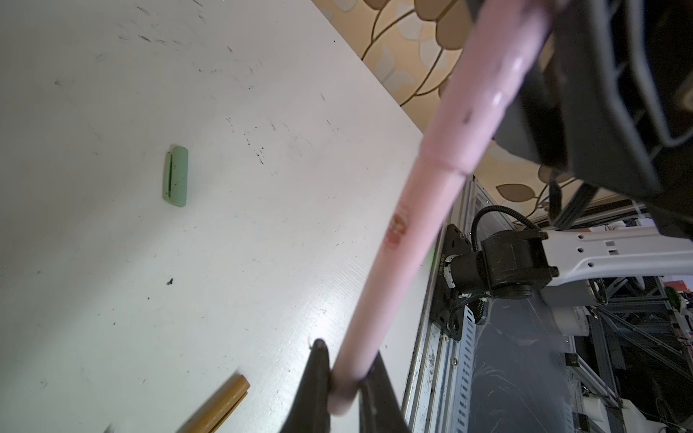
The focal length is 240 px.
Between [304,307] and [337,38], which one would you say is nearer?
[304,307]

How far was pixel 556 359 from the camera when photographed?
572mm

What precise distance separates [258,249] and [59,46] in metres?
0.25

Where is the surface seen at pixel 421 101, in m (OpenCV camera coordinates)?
(0.177, -0.252, 0.566)

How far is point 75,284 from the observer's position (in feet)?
0.59

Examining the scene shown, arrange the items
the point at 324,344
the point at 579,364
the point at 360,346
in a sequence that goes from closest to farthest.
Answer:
the point at 360,346 → the point at 324,344 → the point at 579,364

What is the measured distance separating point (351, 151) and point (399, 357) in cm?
29.5

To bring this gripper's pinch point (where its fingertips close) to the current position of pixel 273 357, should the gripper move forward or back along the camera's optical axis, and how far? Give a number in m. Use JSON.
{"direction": "forward", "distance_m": 0.145}

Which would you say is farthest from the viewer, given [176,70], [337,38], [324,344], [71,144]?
[337,38]

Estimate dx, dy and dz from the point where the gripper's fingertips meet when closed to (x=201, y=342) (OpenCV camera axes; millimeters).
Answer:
(-127, 54, 117)

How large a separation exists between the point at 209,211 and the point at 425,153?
25.0 centimetres

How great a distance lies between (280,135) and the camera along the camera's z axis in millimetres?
326

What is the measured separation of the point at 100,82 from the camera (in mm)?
228

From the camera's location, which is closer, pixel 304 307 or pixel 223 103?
pixel 304 307

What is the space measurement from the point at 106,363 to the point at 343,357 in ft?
0.70

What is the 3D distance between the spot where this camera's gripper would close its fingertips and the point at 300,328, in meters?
0.19

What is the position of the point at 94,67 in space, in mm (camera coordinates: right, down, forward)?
(-240, -133, 230)

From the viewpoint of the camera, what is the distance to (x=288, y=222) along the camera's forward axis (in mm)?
294

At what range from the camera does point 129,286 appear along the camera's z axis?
0.20 metres

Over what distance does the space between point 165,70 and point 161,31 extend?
5.1 centimetres

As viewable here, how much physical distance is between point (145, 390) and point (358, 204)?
11.43 inches

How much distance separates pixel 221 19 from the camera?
12.97 inches

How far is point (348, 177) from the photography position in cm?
37.4

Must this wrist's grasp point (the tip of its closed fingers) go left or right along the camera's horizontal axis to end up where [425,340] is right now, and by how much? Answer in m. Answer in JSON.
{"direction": "right", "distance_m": 0.119}

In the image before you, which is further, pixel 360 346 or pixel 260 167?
pixel 260 167

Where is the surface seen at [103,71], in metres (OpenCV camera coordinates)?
(-0.234, -0.131, 0.232)

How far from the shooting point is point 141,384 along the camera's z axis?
7.25 inches
